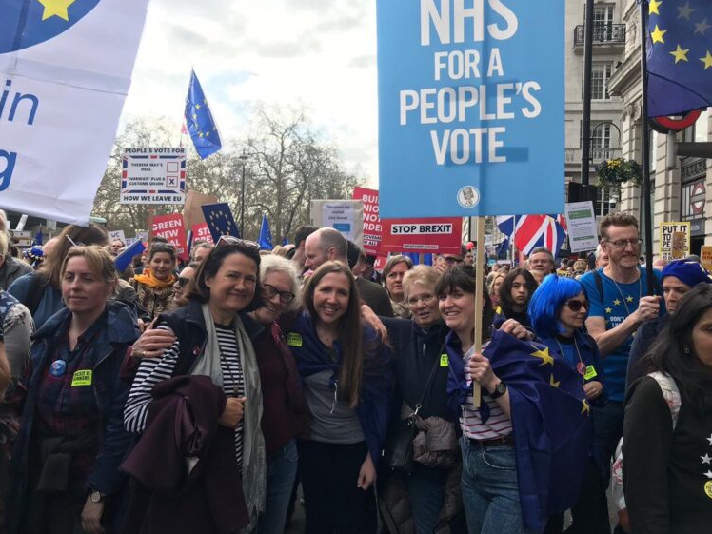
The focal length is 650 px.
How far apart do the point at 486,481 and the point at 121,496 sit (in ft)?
5.83

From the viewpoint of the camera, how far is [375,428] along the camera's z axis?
12.0ft

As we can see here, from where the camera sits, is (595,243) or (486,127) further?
(595,243)

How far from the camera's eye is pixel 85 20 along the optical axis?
2572 mm

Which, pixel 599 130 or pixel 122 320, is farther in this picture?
pixel 599 130

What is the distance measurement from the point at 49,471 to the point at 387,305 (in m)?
2.90

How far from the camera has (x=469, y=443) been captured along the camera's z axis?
10.5 ft

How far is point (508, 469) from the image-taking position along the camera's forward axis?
9.95ft

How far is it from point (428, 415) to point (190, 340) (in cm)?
140

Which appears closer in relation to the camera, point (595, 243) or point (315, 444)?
point (315, 444)

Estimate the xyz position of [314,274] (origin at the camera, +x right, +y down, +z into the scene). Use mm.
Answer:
(-240, 44, 3781)

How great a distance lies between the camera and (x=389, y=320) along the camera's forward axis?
4.04 meters

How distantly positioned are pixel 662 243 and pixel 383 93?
34.5 ft

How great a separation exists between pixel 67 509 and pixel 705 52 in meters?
4.89

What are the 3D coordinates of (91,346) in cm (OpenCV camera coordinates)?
(-134, 41, 331)

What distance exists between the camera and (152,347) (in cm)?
285

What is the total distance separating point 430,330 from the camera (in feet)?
12.3

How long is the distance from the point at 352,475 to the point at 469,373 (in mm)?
1021

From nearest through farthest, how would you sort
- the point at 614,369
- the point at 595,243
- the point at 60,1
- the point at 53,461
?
the point at 60,1
the point at 53,461
the point at 614,369
the point at 595,243

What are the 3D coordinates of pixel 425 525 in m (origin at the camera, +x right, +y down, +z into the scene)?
(0.39, 1.44, 3.63)

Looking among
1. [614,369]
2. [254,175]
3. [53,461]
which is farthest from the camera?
[254,175]

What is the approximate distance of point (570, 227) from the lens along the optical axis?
30.9 ft

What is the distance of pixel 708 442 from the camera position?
244 cm
